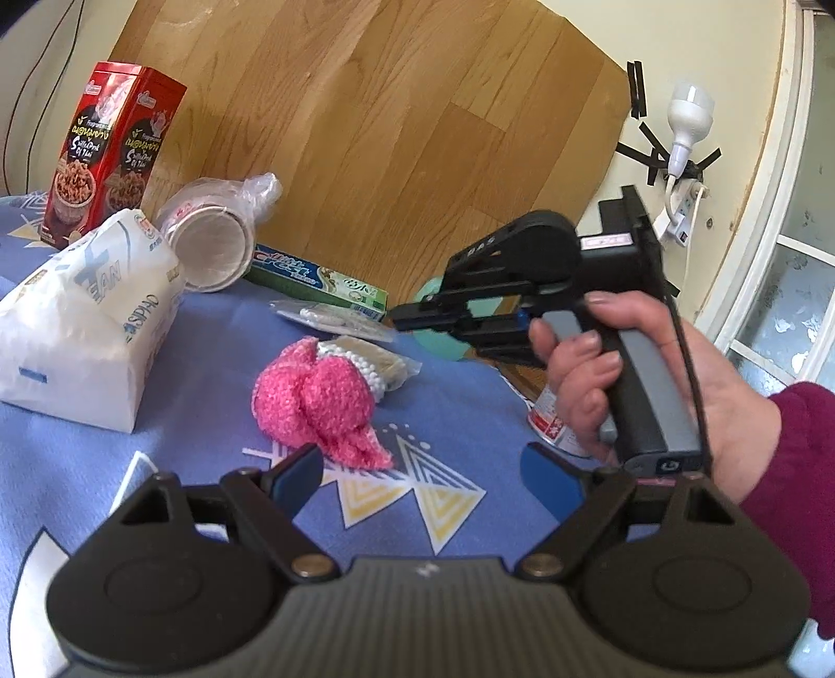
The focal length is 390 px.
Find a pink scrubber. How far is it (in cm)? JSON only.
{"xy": [306, 399], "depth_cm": 17.5}
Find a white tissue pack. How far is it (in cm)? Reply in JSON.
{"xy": [94, 316], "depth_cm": 11.4}
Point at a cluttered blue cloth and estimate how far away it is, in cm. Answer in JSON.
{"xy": [453, 429], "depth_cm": 29.8}
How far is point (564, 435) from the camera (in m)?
0.348
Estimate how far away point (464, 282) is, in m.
0.229
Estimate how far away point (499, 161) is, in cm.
47.5
